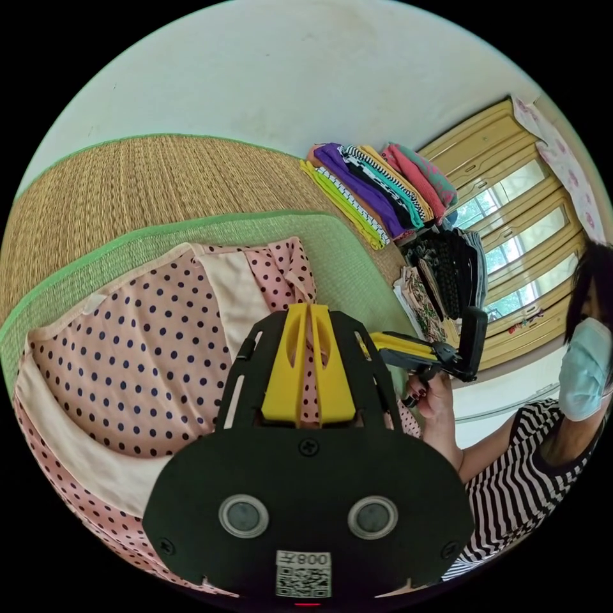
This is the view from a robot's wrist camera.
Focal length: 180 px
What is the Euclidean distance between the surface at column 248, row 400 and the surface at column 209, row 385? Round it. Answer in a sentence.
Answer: The 3D distance between the surface at column 248, row 400 and the surface at column 209, row 385 comes to 10 cm.
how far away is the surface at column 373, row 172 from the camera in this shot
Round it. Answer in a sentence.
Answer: From the look of it, the surface at column 373, row 172 is 39 cm from the camera.
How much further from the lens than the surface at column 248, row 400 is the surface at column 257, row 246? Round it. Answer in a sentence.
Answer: The difference in camera distance, the surface at column 257, row 246 minus the surface at column 248, row 400, is 15 cm.
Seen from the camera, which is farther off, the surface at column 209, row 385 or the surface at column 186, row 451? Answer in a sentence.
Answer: Comparing the surface at column 209, row 385 with the surface at column 186, row 451, the object at greater depth is the surface at column 209, row 385.
